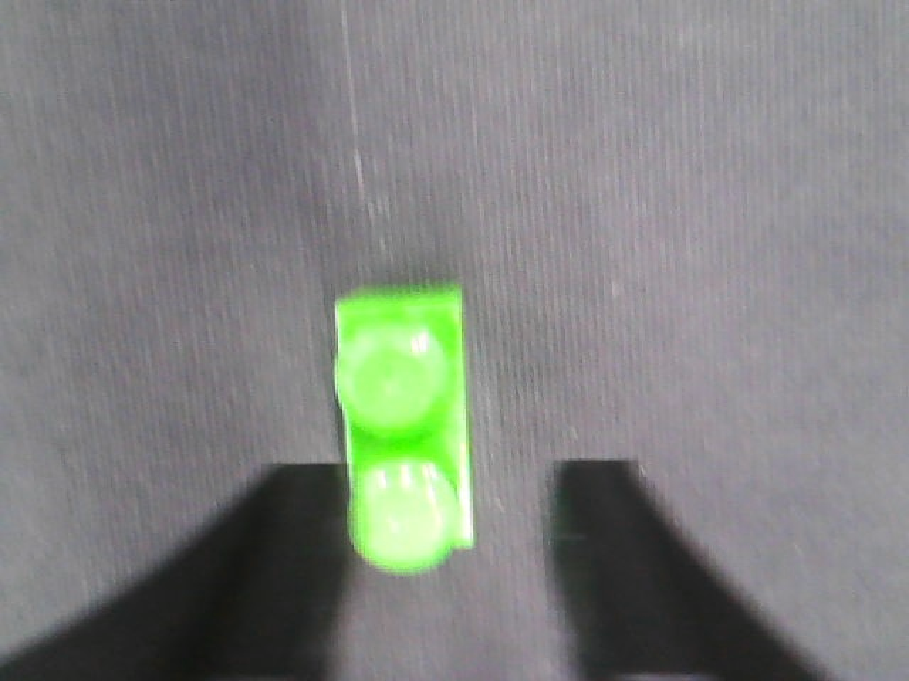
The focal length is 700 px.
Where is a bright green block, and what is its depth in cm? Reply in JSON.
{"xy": [399, 369], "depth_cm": 15.9}
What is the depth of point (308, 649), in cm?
7.0
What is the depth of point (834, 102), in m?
0.18
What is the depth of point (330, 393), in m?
0.21
